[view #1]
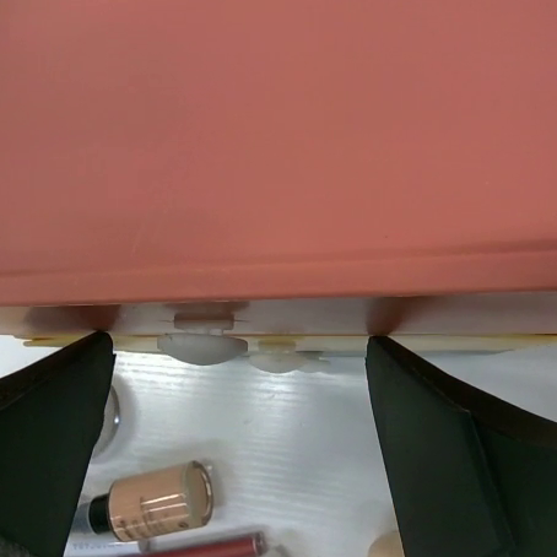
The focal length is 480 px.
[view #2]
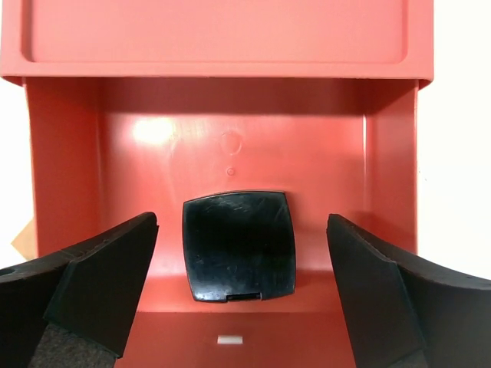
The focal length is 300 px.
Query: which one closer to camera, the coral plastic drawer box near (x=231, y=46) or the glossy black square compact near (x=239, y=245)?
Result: The coral plastic drawer box
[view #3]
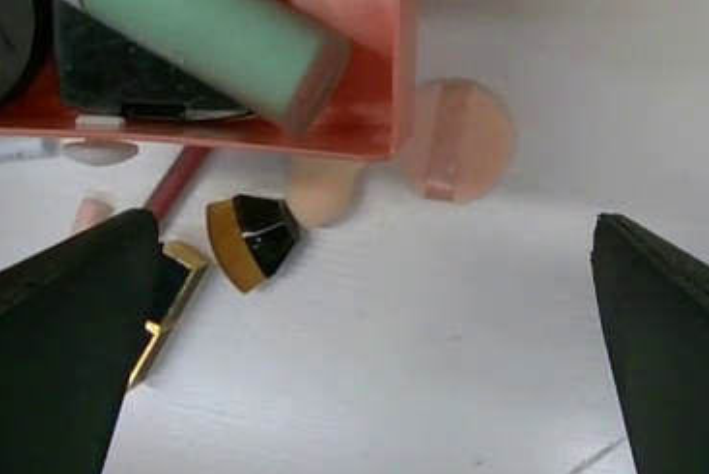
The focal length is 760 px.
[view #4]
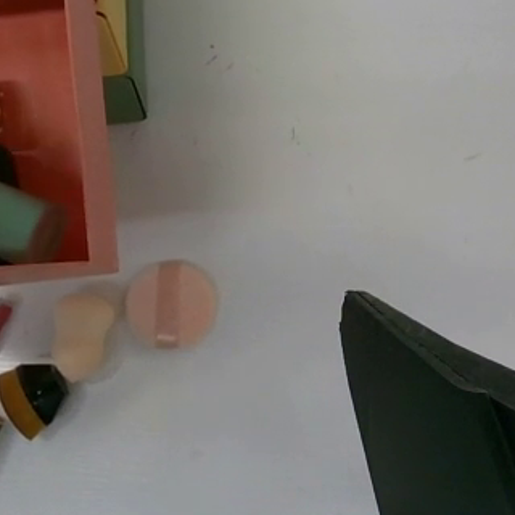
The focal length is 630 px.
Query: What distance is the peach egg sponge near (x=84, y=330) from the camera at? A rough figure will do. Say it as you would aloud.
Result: Forty-one centimetres
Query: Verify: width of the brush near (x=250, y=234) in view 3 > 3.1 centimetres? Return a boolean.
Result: True
